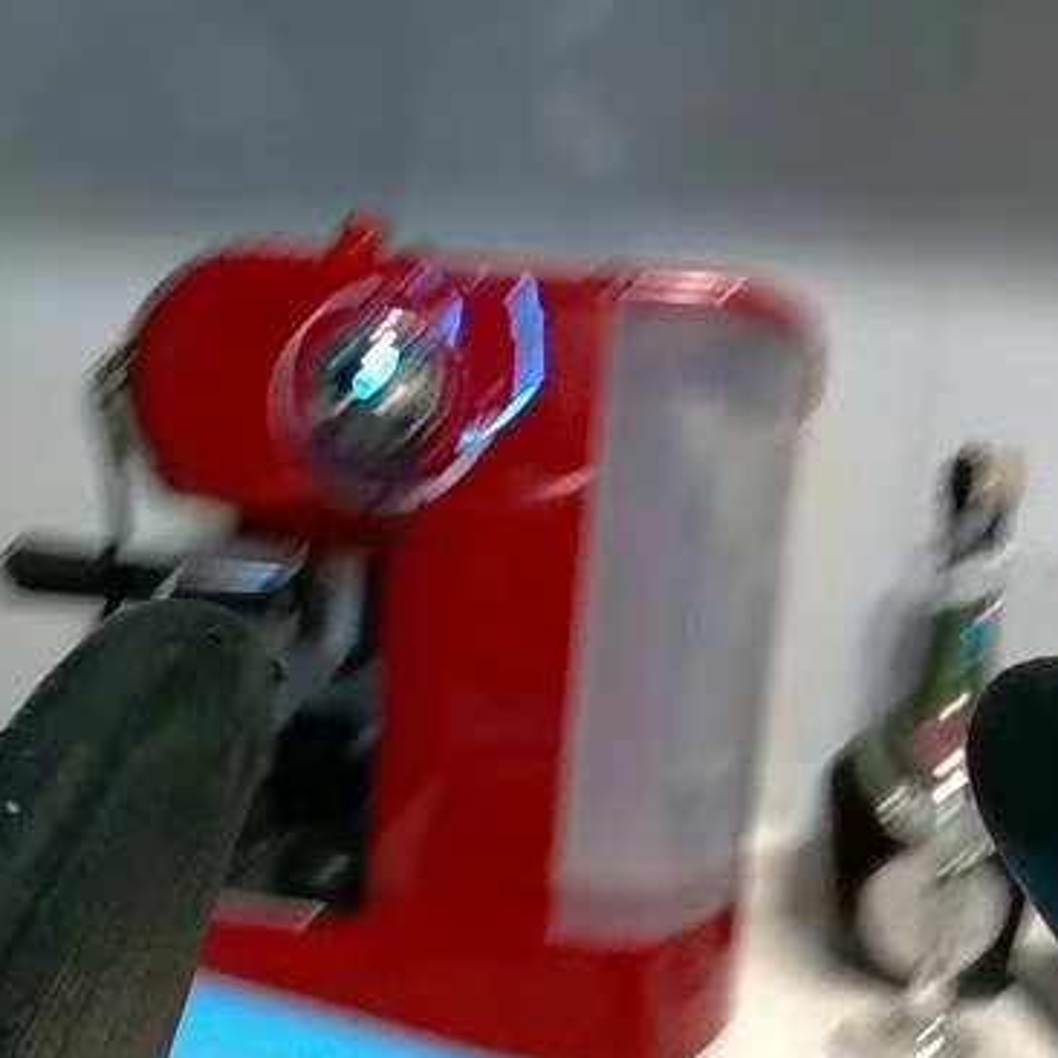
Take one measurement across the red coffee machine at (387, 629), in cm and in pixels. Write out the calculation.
True size ≈ 30.8 cm
Edge pixels: (14, 575), (760, 683)
Size in the image = √((760 − 14)² + (683 − 575)²) = 754 px
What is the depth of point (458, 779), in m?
0.395
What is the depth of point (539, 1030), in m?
0.395
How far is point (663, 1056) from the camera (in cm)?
40.4
